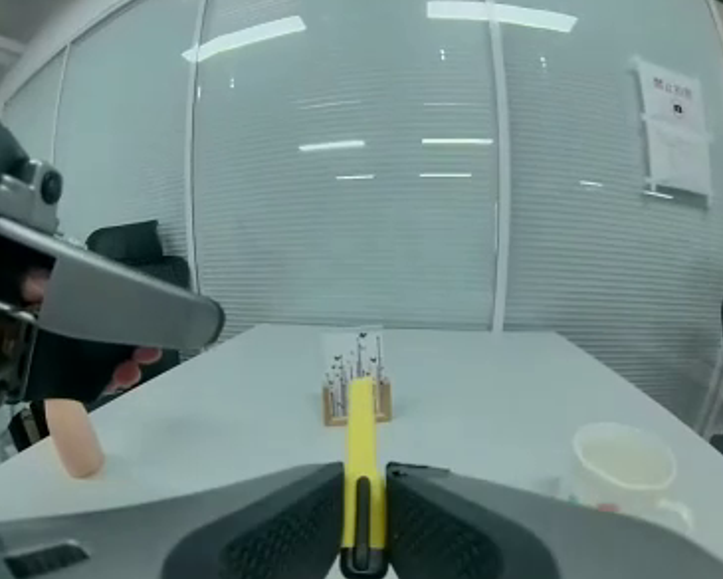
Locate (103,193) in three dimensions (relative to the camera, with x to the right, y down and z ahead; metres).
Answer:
(-1.245, -0.492, 1.170)

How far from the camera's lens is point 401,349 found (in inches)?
29.86

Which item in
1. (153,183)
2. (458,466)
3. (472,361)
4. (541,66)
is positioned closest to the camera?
(458,466)

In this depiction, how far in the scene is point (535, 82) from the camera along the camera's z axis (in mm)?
801

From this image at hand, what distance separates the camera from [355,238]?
97.1 centimetres

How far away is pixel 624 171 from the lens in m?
0.784

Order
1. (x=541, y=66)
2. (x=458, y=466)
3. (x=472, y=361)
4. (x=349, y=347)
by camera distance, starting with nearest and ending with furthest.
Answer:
(x=458, y=466), (x=349, y=347), (x=472, y=361), (x=541, y=66)

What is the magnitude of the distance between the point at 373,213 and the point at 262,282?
18.25 inches

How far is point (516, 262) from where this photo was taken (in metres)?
0.892

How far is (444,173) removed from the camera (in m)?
0.892

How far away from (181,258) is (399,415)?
106.4cm

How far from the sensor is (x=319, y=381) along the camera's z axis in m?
0.574

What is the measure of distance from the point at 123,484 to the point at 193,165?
113.5cm

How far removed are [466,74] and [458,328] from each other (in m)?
0.826

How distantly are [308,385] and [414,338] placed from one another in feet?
1.304

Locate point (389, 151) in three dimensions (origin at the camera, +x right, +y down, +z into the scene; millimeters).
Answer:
(87, -439, 914)

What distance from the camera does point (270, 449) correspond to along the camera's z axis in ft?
1.176

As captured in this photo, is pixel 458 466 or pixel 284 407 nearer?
pixel 458 466

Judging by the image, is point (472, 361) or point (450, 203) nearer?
point (472, 361)

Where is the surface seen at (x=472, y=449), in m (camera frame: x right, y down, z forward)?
(0.148, 0.210, 0.350)

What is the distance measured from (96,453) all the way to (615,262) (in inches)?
53.10

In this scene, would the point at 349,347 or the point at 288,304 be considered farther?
the point at 288,304

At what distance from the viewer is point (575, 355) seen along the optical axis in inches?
25.97
